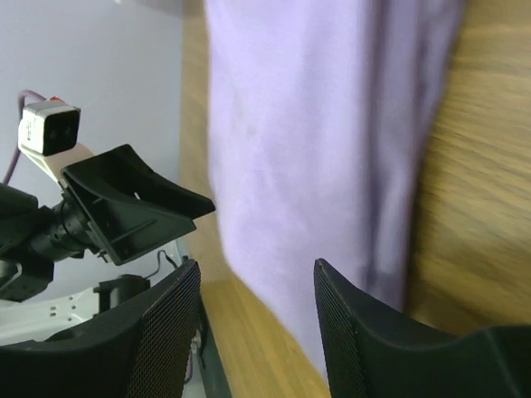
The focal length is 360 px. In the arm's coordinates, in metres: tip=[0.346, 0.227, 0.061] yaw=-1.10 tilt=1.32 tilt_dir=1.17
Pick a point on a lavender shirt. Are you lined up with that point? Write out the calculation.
Lavender shirt: pixel (327, 86)
Where the gripper would land if lowered vertically: (360, 257)
Offset right in the image ≈ 0.006 m (as if seen from straight overhead; perspective puts the point's pixel left of the landing spot)
Offset up in the image ≈ 0.076 m
Image right, in the arm's axes = (cos(yaw), sin(yaw)) = (cos(-1.10), sin(-1.10)) = (0.454, -0.891)
Image up, in the arm's axes = (-sin(yaw), cos(yaw)) = (0.891, 0.454)
Move = offset right · image right + offset up · image up = 0.006 · (0.454, -0.891) + 0.076 · (0.891, 0.454) = (0.070, 0.029) m
Target = tip + move = (0.346, 0.227) + (0.070, 0.029) = (0.416, 0.256) m
Length of the move = √(0.070² + 0.029²) = 0.076 m
Lined up (within 0.02 m)? 0.076 ≥ 0.02, so no
